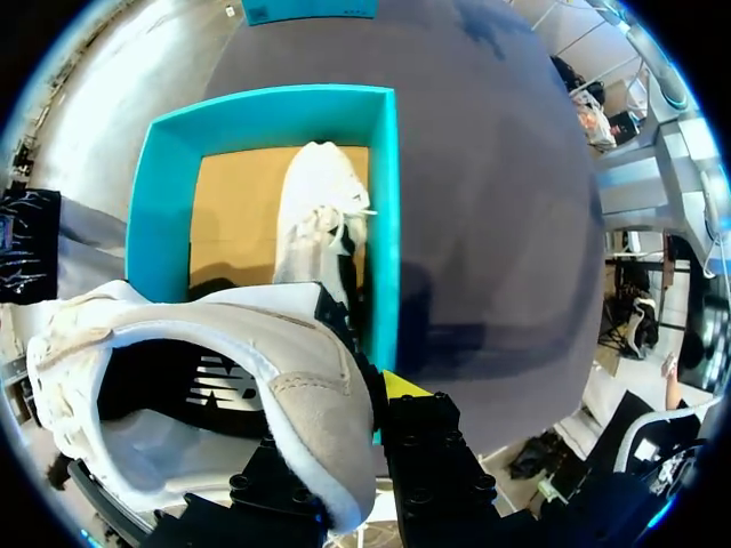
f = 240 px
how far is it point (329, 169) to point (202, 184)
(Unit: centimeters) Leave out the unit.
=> 22.2
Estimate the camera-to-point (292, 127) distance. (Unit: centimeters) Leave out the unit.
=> 25.7
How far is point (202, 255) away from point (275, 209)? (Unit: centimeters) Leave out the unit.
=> 13.5
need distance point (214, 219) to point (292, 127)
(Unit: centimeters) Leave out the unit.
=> 17.7
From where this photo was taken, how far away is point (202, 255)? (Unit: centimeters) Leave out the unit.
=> 30.7
